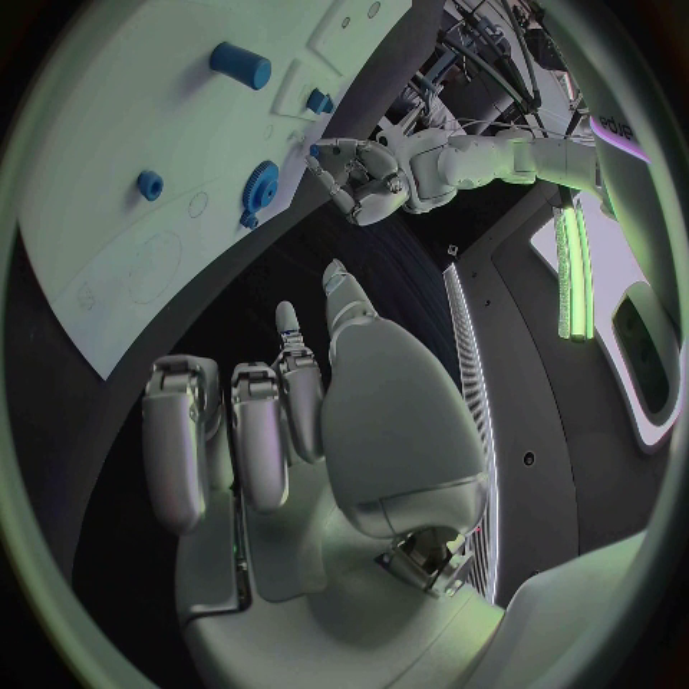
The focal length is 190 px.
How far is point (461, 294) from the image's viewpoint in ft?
7.76

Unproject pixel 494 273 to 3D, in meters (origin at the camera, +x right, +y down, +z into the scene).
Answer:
(2.084, -0.757, 2.045)

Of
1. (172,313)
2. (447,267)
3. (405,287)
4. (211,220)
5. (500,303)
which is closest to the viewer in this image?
(211,220)

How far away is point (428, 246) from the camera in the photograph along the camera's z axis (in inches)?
98.17

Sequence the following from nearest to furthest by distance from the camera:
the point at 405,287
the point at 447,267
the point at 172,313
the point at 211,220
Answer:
the point at 211,220 < the point at 172,313 < the point at 405,287 < the point at 447,267

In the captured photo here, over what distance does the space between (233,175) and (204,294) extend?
0.18 metres

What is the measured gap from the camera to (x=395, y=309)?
4.217 ft

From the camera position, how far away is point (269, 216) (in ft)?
1.03

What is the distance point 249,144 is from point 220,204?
6.2cm

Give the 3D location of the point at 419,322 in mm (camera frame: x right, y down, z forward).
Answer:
(672, -144, 1529)

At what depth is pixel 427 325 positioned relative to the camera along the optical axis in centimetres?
162.2

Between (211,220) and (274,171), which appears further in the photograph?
(274,171)

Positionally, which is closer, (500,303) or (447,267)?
(500,303)

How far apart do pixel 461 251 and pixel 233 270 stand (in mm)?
3229

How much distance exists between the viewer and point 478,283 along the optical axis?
2.20 m

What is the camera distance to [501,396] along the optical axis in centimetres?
157.2

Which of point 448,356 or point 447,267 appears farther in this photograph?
point 447,267

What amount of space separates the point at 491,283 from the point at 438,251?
0.86 m

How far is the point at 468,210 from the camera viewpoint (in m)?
2.17

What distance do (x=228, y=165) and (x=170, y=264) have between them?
0.329 ft

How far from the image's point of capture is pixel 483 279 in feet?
7.09

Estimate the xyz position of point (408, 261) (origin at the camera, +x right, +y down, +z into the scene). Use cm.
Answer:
(67.8, -64.1, 176.5)

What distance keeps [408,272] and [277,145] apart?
1.68m
